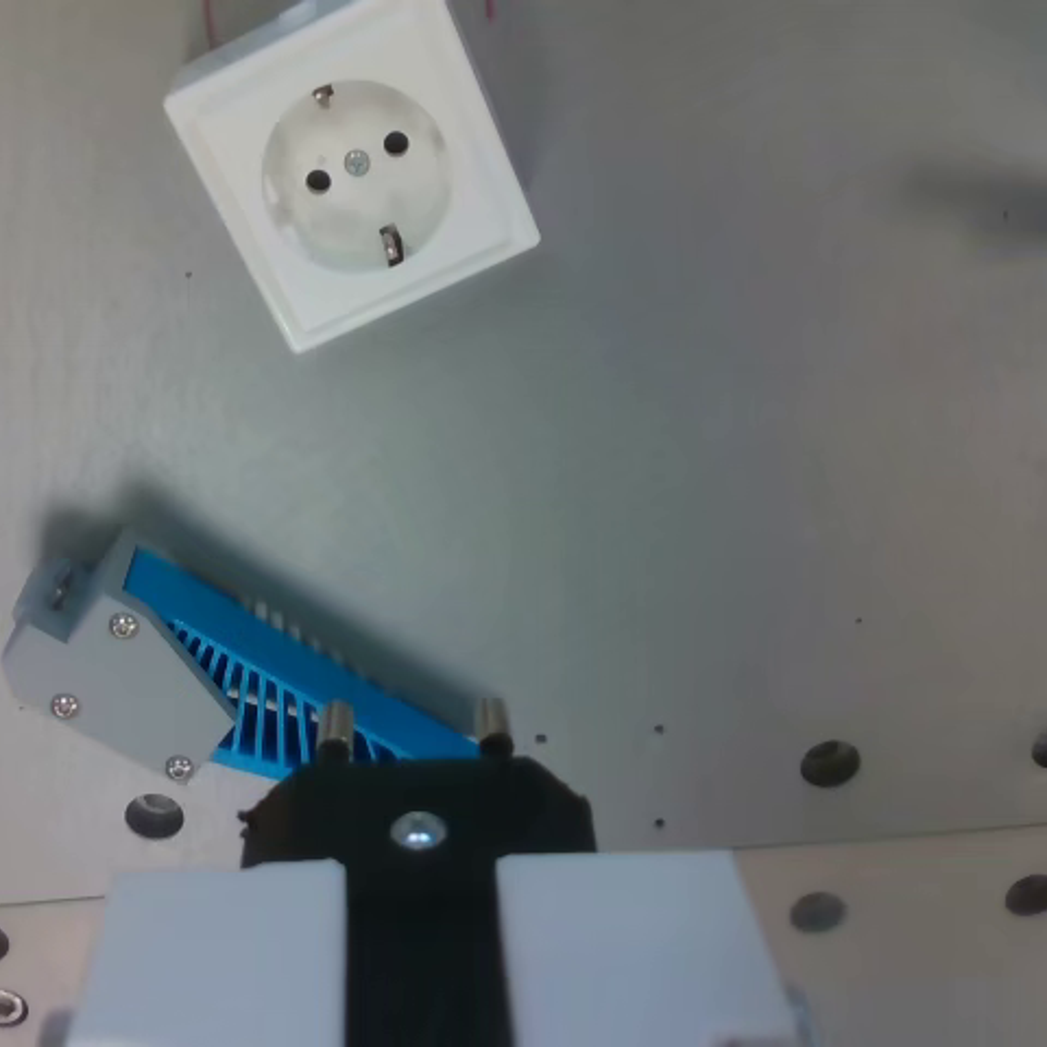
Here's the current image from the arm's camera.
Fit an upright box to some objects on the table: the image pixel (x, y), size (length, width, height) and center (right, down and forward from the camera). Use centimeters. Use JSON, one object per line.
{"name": "blue gray industrial connector", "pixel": [138, 655], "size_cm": [13.3, 4.2, 4.1], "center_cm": [-7.8, 4.7, 36.5]}

